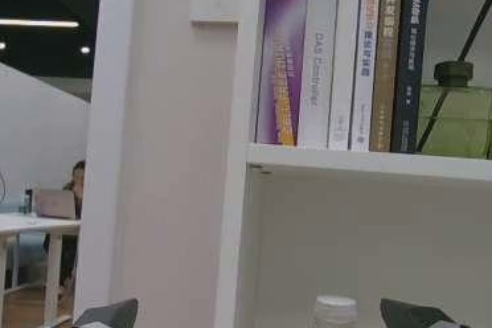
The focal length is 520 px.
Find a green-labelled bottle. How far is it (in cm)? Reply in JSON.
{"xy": [333, 326], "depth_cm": 48.7}
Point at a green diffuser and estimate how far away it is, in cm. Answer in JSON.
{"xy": [456, 109], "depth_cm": 56.6}
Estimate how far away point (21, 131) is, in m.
5.14
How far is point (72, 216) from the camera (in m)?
3.91
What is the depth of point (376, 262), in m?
0.70
